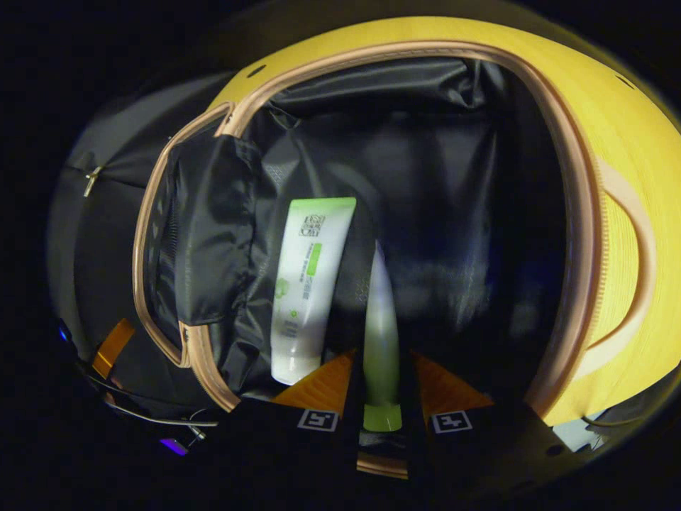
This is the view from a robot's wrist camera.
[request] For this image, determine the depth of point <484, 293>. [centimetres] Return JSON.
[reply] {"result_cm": 11.3}
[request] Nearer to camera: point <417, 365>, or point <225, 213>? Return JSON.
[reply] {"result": "point <417, 365>"}
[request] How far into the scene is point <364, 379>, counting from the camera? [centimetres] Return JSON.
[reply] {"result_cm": 10.4}
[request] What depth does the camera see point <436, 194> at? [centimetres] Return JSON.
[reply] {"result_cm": 13.6}
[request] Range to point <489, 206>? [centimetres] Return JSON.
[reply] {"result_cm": 11.7}
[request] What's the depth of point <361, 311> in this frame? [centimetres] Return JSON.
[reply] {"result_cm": 14.1}
